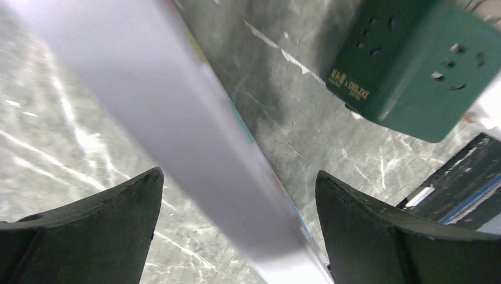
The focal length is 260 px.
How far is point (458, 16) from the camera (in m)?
0.102
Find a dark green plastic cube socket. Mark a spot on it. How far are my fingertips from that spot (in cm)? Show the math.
Where the fingertips would meet: pixel (239, 173), depth ≈ 14.9 cm
Dark green plastic cube socket: pixel (418, 65), depth ≈ 11.1 cm
Ahead = object depth − fingertip depth = 11.1 − 14.9 = -3.8 cm
Right of the fingertips ≈ 8.0 cm
Down from the fingertips ≈ -5.2 cm
Straight-line distance = √(ahead² + right² + down²) = √((-3.8)² + 8.0² + (-5.2)²) = 10.3 cm
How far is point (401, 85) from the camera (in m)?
0.115
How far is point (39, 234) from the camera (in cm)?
6.0
